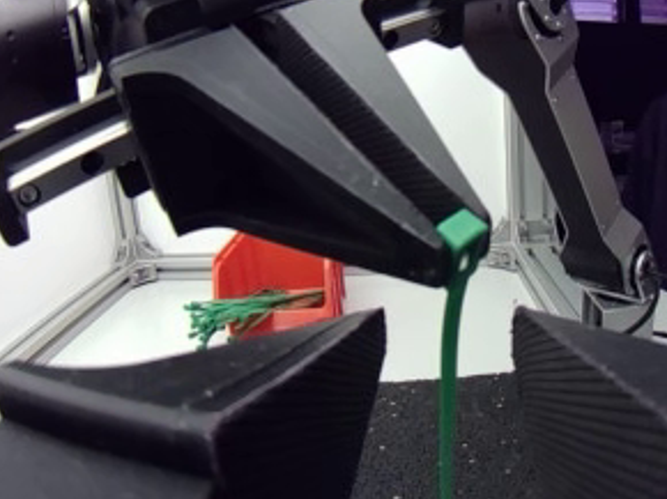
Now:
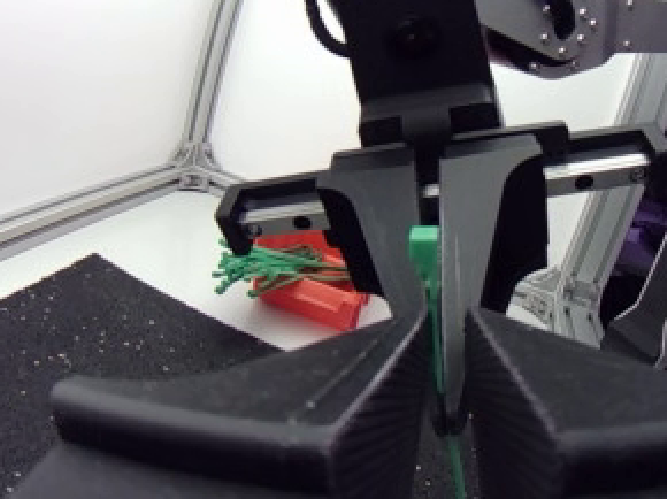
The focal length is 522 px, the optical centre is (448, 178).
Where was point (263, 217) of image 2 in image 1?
moved
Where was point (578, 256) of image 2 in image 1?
[519, 199]
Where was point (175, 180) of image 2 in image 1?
[126, 279]
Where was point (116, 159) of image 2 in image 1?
[64, 279]
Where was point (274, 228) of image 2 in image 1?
moved
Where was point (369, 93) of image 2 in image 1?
moved
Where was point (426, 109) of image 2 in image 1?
moved
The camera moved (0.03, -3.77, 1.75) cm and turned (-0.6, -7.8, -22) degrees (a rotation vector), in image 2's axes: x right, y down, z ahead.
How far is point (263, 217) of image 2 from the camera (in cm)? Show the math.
Match in image 1: it moved, so can't triangulate
Depth by eye ≈ 18.1 cm
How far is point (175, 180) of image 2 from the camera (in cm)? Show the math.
Match in image 1: (126, 279)
Lens distortion: too large to triangulate
Depth by eye ≈ 84.2 cm
